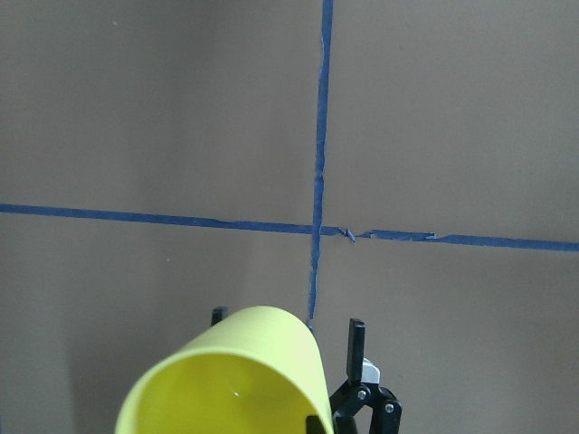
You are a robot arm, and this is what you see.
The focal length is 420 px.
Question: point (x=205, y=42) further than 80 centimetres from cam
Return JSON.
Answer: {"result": false}

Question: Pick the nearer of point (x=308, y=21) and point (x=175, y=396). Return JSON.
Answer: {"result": "point (x=175, y=396)"}

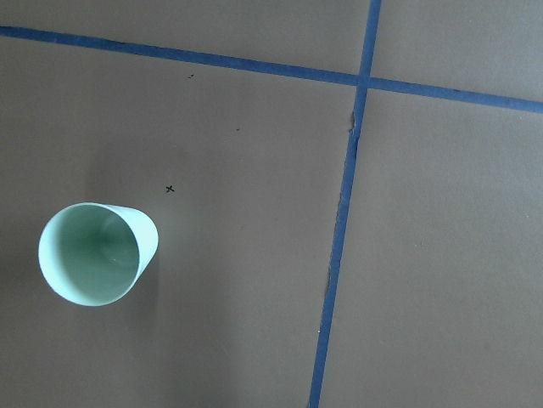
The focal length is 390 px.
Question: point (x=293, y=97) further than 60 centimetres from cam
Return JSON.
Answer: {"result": false}

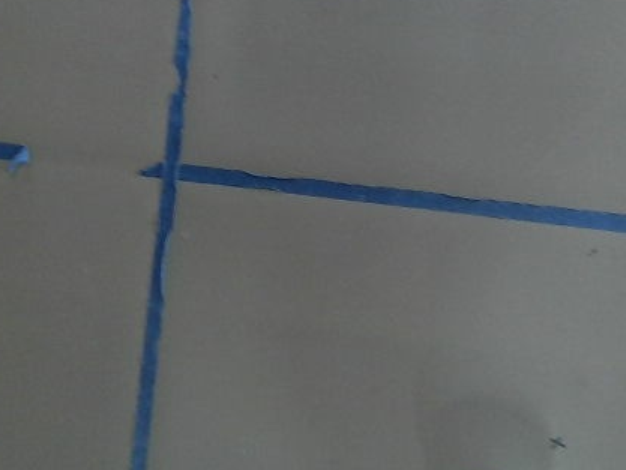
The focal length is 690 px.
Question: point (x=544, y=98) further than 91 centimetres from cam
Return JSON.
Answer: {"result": false}

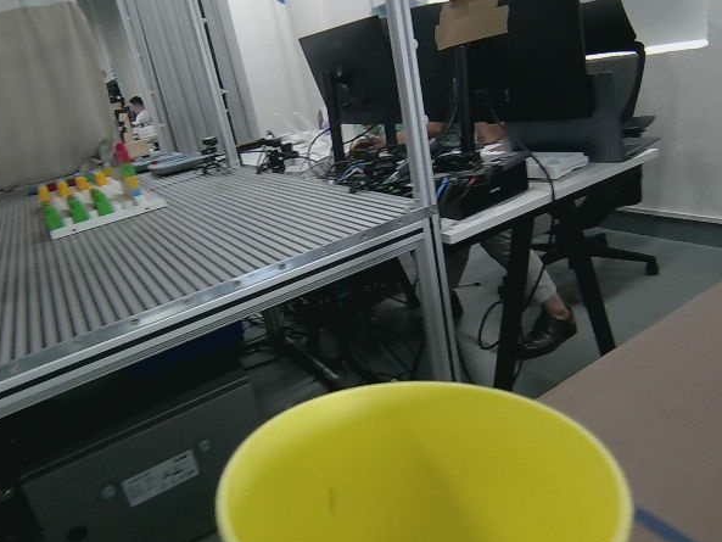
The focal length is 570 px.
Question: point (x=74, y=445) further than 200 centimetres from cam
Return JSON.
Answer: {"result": false}

